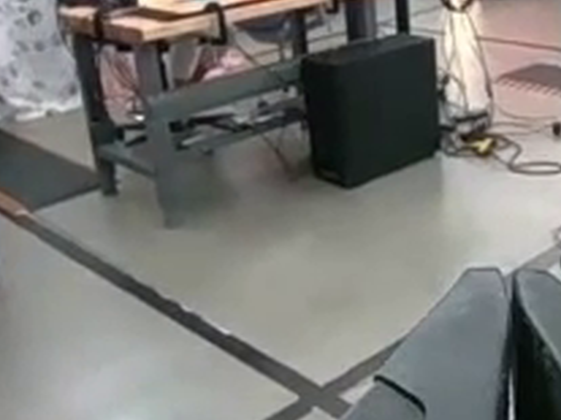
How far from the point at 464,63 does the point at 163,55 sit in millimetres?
1557

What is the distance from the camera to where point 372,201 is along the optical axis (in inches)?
144.37

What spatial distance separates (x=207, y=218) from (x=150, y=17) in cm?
84.7

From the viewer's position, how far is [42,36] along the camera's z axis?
5.195 metres

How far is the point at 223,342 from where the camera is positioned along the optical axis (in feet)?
9.142

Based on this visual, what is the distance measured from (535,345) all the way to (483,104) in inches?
171.92

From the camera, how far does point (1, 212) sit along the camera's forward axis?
4.108m

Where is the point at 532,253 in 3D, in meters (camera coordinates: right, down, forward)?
(0.896, 0.156, 3.034)

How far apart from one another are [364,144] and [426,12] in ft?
3.748

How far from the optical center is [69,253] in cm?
357.0

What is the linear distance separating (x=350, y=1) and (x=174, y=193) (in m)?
1.160

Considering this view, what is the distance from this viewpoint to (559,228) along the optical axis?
3.181 meters

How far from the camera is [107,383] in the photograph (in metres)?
2.664

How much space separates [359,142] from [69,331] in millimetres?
1461

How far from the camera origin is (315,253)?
10.766 ft

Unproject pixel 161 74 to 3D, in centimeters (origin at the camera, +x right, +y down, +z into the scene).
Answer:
(-46.1, -54.7, 362.8)

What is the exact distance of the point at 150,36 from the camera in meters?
3.353

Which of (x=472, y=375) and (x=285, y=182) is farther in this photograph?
(x=285, y=182)

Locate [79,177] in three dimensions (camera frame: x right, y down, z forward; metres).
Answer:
(-0.925, -0.161, 4.383)
